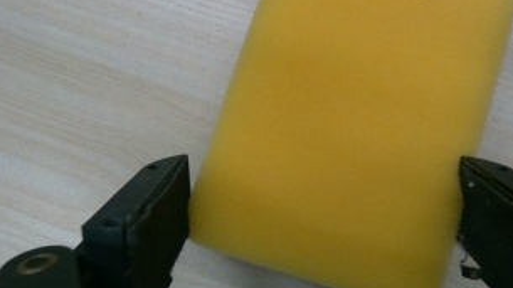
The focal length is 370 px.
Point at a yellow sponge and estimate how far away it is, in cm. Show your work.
Location: (325, 201)
Edges: (235, 71), (479, 136)
Size in pixels = √((479 − 235)² + (136 − 71)²) = 253 px
Physical size ≈ 6.7 cm
Depth = focal length × physical size ÷ size in pixels = 370 × 6.7 ÷ 253 = 9.8 cm
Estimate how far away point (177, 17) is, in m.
0.139
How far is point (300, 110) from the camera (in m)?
0.096
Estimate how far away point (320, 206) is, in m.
0.092
